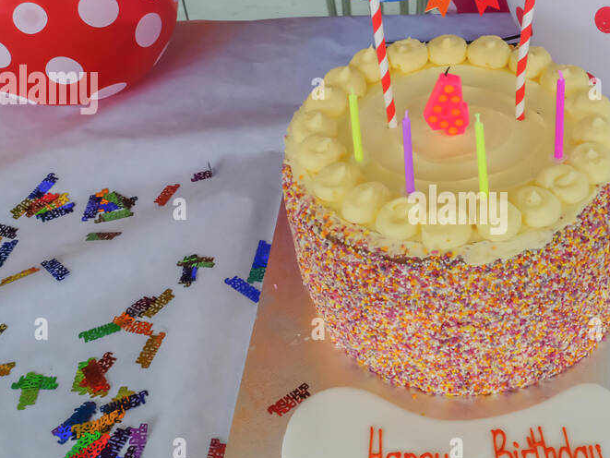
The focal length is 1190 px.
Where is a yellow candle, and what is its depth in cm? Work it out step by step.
Position in the image: (481, 154)
Edge pixels: (477, 114), (483, 194)
Size in pixels = √((483 - 477)² + (194 - 114)²) = 80 px
Real size ≈ 4.5 cm
Distance from the camera = focal length · real size / size in pixels = 1190 · 4.5 / 80 = 66.9 cm
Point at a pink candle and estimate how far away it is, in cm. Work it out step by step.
Position in the image: (409, 156)
Edge pixels: (405, 110), (410, 194)
Size in pixels = √((410 - 405)² + (194 - 110)²) = 84 px
Real size ≈ 4.9 cm
Distance from the camera = focal length · real size / size in pixels = 1190 · 4.9 / 84 = 69.4 cm
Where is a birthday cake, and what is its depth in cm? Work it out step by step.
Position in the image: (462, 215)
Edge pixels: (362, 54), (556, 374)
Size in pixels = √((556 - 362)² + (374 - 54)²) = 374 px
Real size ≈ 22.4 cm
Distance from the camera = focal length · real size / size in pixels = 1190 · 22.4 / 374 = 71.3 cm
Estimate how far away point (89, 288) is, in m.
0.82
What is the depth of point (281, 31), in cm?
108.2
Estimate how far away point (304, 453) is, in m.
0.71
